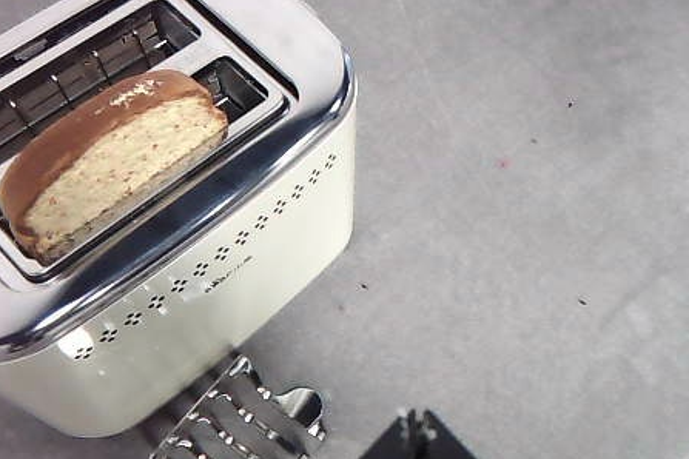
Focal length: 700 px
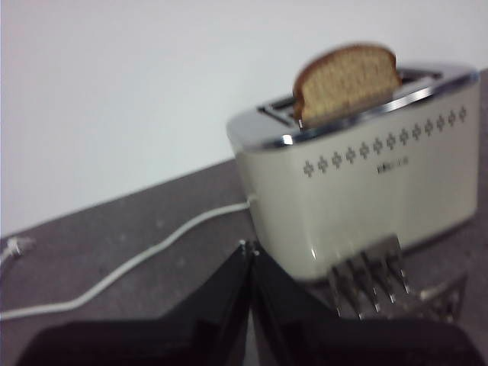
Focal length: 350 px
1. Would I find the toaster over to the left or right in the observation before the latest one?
left
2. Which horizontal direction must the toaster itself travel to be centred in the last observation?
left
